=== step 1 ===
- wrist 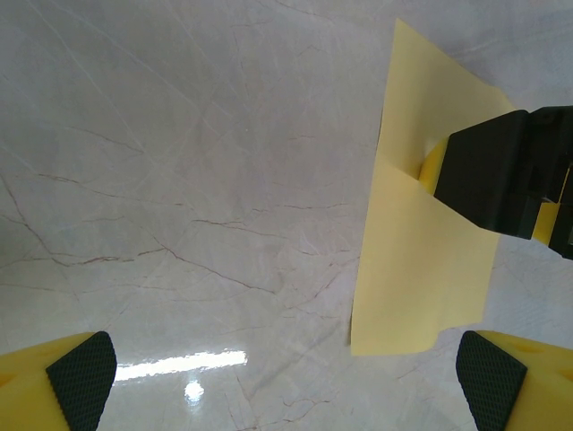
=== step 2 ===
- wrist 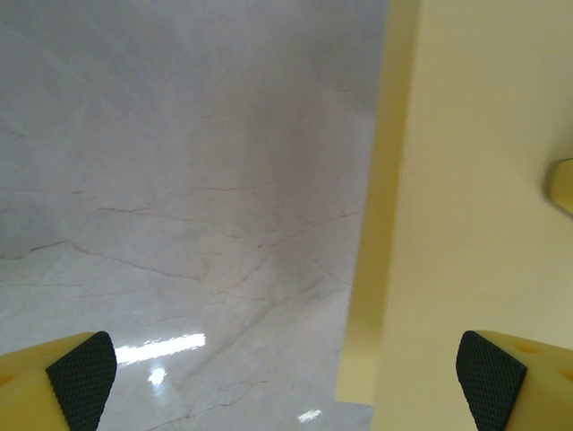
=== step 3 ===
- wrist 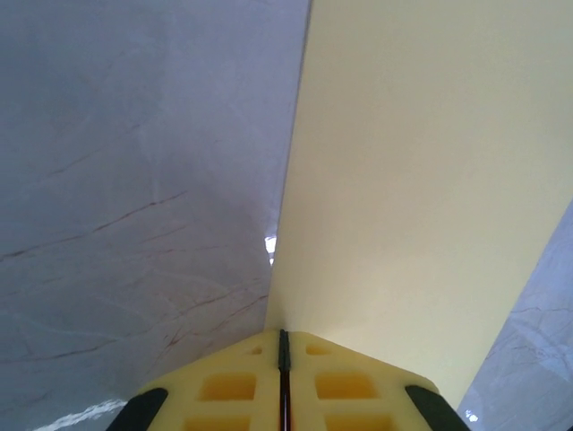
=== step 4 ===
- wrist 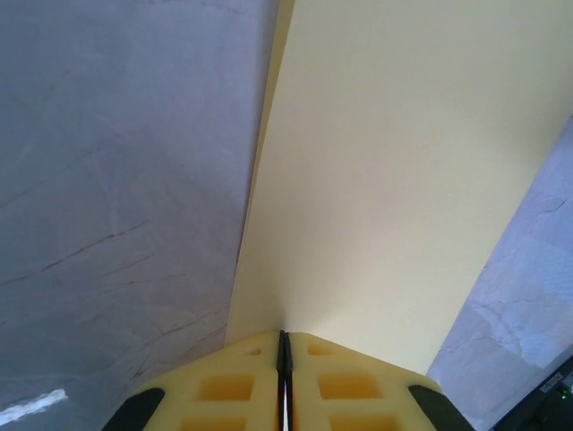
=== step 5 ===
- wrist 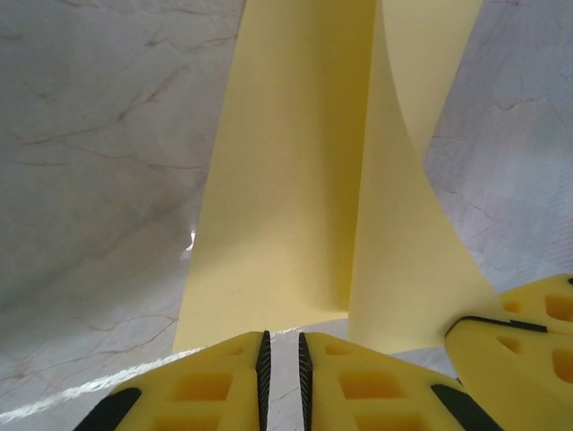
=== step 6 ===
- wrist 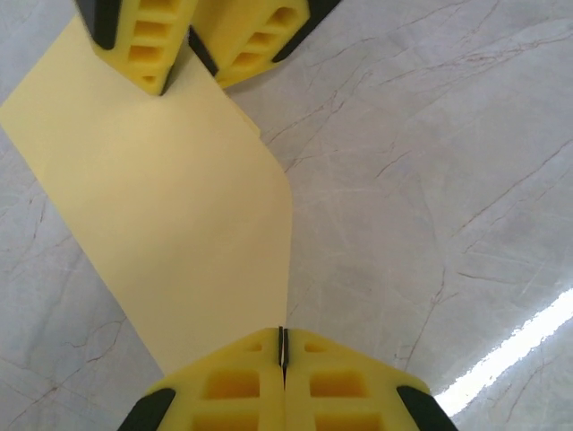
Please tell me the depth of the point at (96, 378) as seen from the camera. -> 15.0 cm.
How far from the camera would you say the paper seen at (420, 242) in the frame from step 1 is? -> 24.3 cm.
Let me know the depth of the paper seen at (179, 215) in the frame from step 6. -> 14.8 cm.
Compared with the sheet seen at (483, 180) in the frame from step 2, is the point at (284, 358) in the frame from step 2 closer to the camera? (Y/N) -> N.
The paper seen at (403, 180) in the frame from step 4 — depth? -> 9.5 cm.
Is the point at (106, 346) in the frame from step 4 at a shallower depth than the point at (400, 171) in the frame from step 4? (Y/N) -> Y.
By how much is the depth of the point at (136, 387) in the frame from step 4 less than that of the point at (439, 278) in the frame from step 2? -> 5.8 cm.
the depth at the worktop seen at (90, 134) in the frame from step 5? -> 8.0 cm.
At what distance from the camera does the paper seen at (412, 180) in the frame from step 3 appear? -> 9.4 cm.
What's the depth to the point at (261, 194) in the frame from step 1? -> 15.8 cm.
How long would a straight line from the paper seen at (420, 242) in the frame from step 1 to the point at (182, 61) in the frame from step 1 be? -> 19.0 cm.
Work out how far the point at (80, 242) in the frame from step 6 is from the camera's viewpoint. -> 16.4 cm.
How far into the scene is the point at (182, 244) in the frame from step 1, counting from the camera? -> 13.7 cm.
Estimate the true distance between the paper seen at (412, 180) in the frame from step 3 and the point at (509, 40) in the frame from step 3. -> 4.4 cm.
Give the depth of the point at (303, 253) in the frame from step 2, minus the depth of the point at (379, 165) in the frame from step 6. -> 6.4 cm.
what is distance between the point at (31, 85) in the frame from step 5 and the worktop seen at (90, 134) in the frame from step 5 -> 1.4 cm.
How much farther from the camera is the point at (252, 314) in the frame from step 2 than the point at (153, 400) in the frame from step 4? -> 13.0 cm.
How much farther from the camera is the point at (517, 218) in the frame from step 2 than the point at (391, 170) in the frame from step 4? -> 4.1 cm.
